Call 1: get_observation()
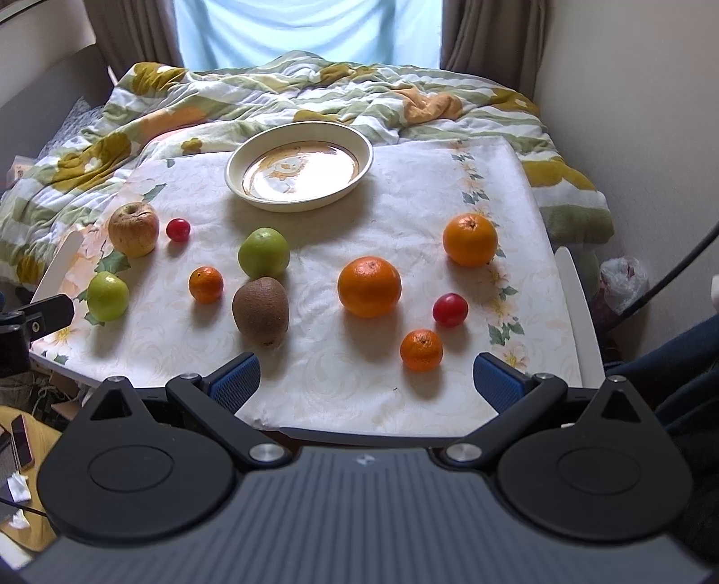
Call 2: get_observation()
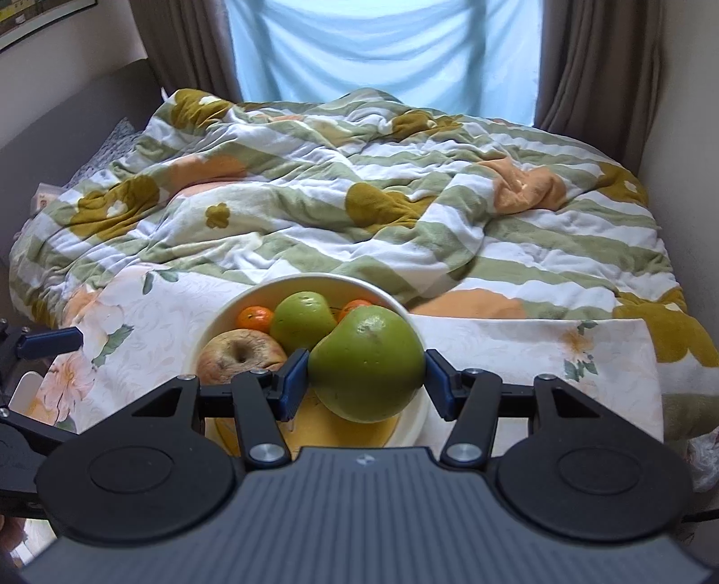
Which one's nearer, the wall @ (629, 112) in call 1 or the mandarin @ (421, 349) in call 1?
I'd say the mandarin.
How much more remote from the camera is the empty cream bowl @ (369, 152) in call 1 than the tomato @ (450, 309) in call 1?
About 12.2 centimeters.
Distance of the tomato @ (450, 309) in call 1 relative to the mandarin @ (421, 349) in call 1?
Looks like 4.9 centimeters.
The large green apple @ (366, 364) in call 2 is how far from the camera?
The camera is 11.1 centimeters from the large green apple @ (366, 364) in call 2.
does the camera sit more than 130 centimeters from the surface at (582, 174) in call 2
nope
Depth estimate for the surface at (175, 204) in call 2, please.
Approximately 72.9 centimeters.
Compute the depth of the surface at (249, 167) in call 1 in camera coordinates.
Around 43.3 centimeters.
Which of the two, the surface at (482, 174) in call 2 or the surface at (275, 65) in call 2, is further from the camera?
I think the surface at (275, 65) in call 2.
